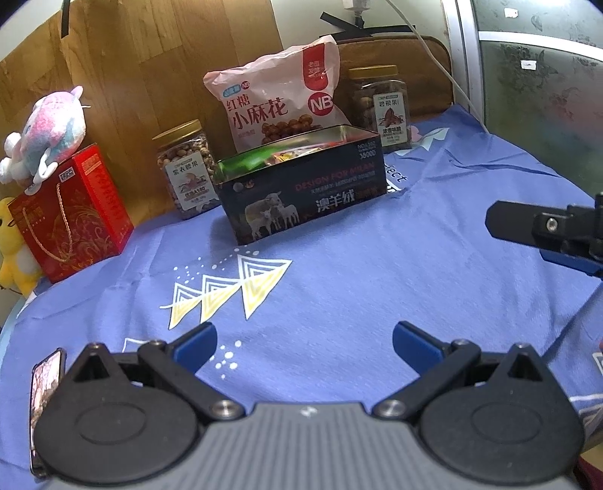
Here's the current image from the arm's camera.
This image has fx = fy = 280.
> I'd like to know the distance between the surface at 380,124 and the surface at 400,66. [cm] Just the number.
18.6
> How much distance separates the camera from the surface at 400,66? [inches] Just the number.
18.7
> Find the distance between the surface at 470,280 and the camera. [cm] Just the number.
21.7
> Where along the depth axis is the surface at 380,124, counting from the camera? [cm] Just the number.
45.2
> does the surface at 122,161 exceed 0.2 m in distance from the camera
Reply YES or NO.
YES.
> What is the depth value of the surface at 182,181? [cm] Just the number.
42.4
